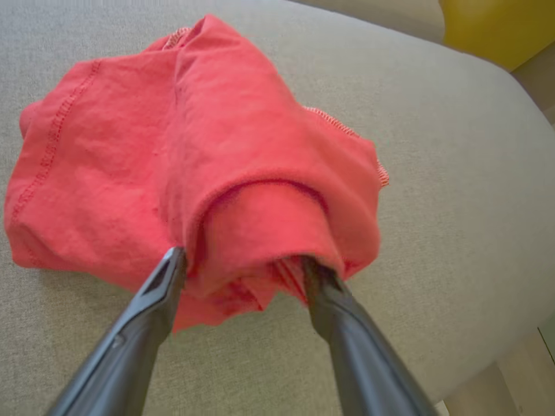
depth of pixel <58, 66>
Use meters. I'd say 0.202 m.
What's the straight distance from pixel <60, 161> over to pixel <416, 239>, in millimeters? ~305 mm
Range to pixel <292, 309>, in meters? Estimated at 0.206 m.
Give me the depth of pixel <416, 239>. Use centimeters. It's 30.3 cm away.
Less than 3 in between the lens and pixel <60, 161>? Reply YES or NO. NO
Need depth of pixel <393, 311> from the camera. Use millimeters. I'd estimate 252 mm.
